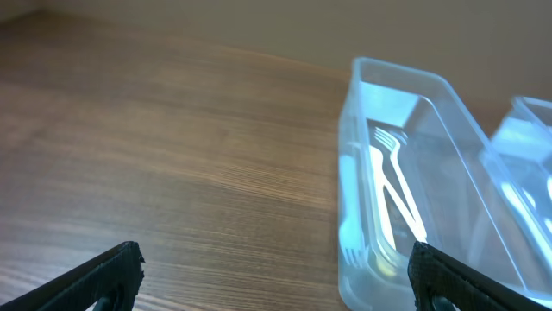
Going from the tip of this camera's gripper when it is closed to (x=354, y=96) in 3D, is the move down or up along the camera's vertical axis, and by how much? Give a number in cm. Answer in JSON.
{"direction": "up", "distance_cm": 10.4}

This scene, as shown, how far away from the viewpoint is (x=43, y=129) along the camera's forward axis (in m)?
0.321

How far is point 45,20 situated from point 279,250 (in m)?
0.636

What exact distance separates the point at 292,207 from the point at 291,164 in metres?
0.066

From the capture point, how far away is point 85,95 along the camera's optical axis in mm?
383

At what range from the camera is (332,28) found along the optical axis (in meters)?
0.543

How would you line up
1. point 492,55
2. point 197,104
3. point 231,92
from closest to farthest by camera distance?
1. point 197,104
2. point 231,92
3. point 492,55

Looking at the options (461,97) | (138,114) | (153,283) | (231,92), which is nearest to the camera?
(153,283)

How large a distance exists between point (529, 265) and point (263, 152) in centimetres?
26.5

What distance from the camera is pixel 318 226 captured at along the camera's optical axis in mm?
284

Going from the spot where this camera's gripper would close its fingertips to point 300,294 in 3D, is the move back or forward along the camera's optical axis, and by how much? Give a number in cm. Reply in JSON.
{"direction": "forward", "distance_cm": 13.5}

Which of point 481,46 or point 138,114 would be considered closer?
point 138,114

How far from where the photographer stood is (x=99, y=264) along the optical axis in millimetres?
75

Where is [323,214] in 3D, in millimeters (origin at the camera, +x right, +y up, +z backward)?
(50, -61, -296)

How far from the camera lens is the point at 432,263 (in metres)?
0.081

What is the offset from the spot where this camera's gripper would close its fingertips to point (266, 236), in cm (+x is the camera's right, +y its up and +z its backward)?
(-0.8, -4.2, -17.1)

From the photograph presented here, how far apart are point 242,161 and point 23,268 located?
0.694 ft

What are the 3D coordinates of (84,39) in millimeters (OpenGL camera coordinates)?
(-351, 214, -507)

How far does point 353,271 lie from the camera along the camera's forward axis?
20.7cm

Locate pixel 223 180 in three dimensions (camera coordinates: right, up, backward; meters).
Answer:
(-0.058, -0.026, -0.310)

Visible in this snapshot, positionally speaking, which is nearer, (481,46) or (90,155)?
(90,155)

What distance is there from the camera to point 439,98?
1.237ft

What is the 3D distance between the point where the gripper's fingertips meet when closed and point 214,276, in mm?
158

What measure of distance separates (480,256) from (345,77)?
1.339ft

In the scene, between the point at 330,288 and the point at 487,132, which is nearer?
the point at 330,288

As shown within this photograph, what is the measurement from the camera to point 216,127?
14.83 inches

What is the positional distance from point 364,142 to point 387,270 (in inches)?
4.36
